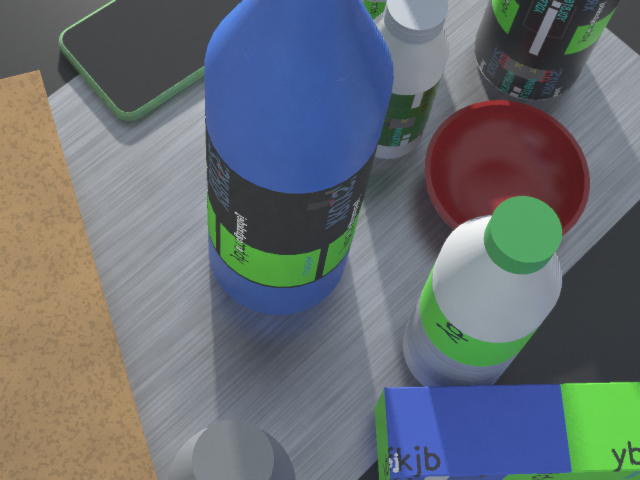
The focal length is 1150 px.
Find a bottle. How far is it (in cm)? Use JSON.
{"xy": [485, 295], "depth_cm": 49.4}
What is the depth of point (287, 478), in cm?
45.9
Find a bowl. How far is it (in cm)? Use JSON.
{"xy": [504, 163], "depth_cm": 65.8}
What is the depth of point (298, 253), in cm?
53.8
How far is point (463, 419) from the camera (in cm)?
55.9
